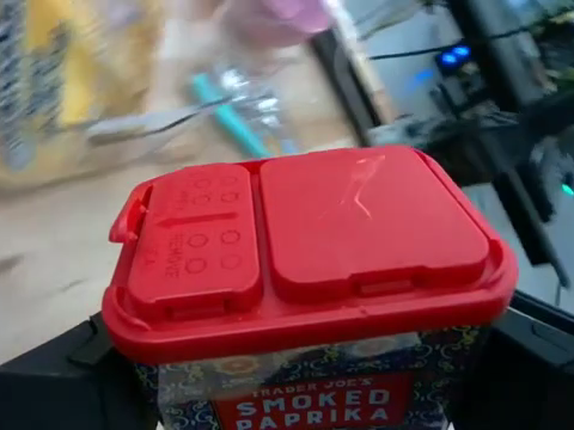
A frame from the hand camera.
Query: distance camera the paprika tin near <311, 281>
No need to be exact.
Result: 2 in
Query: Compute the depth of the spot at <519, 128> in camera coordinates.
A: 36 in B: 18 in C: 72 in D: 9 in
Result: B
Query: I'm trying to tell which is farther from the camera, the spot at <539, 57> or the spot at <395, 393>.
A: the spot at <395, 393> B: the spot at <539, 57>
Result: B
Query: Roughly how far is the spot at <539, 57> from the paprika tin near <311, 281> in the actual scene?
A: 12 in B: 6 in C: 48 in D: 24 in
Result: C
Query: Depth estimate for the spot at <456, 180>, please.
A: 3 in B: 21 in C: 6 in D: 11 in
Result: B
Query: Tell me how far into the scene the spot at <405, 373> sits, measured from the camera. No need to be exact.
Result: 3 in
